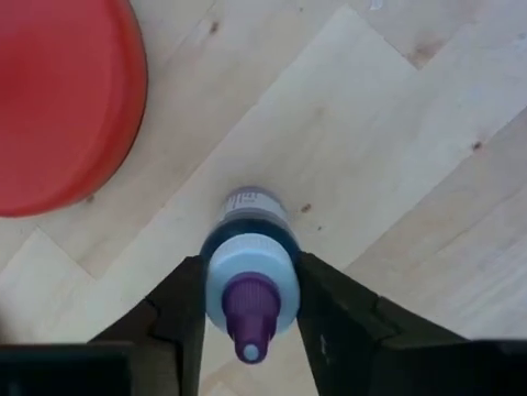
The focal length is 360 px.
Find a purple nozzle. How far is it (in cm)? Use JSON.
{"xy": [249, 297], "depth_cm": 8.6}
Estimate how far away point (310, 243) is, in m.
0.19
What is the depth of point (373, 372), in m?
0.06
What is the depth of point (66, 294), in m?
0.21
